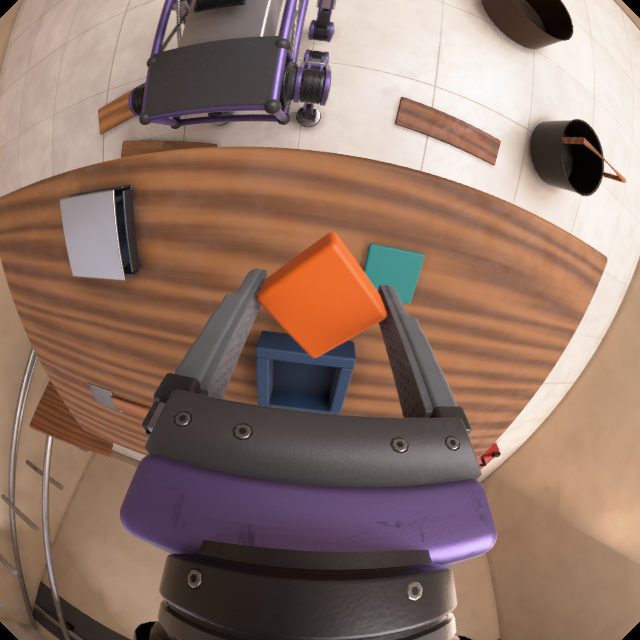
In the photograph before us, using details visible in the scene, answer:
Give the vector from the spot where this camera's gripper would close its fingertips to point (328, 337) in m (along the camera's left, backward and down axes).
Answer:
(-0.003, 0.025, 0.029)

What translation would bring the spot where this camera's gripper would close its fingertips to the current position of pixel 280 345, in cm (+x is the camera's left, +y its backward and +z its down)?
(5.2, -17.1, 5.3)

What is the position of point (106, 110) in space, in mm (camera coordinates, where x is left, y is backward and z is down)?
(1021, -678, -1002)

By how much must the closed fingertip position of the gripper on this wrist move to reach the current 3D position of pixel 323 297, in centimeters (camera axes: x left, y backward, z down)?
(0.0, 3.8, 0.9)

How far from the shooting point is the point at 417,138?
2.725 ft

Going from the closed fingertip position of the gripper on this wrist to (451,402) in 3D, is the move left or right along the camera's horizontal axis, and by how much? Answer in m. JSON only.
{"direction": "right", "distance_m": 0.045}

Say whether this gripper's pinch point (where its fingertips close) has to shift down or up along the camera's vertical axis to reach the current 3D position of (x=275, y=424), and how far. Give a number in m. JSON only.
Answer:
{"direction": "down", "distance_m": 0.044}

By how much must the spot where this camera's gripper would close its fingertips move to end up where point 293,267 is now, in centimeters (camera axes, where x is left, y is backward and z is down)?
(1.4, 4.3, -0.5)

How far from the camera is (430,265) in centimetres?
30.4

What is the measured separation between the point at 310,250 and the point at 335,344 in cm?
5.2

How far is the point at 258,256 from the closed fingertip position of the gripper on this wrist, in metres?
0.167

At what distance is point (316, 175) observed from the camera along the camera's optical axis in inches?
9.98

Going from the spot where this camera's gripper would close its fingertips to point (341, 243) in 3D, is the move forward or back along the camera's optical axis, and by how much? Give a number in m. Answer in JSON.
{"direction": "back", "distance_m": 0.038}

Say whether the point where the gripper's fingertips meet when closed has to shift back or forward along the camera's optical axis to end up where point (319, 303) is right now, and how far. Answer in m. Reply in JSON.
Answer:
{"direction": "back", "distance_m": 0.036}

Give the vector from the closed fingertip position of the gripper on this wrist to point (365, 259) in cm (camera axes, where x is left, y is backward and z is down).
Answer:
(-5.2, -13.7, -5.1)

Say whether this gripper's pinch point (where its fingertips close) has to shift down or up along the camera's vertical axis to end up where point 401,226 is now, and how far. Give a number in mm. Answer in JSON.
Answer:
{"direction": "up", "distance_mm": 87}

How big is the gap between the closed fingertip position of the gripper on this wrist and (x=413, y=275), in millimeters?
181

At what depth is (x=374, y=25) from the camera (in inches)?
21.96

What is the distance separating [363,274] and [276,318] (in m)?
0.051

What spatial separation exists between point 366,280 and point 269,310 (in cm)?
5.2
